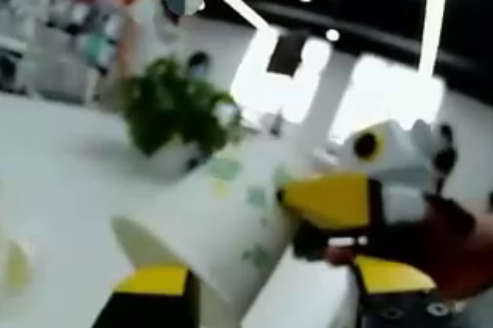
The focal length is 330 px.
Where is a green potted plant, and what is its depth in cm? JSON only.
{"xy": [178, 117], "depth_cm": 79.6}
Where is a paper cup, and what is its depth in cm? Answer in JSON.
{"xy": [220, 223], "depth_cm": 11.4}
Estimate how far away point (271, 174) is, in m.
0.144
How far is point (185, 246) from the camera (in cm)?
10.0
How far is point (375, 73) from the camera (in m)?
5.422
